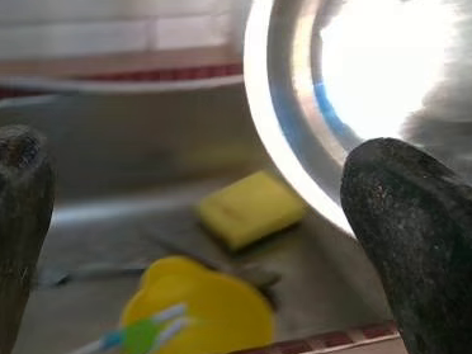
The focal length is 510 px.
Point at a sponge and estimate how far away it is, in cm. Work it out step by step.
Pixel: (249, 209)
Opposite edges: (234, 182), (266, 240)
Size in the image = √((266 - 234)² + (240 - 182)²) = 66 px
True size ≈ 7.1 cm
Distance from the camera = focal length · true size / size in the image = 510 · 7.1 / 66 = 54.9 cm
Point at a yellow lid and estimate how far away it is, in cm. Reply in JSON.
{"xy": [198, 314], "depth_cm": 36.6}
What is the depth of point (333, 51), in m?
0.17
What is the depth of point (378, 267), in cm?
9.0
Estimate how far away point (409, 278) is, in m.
0.08
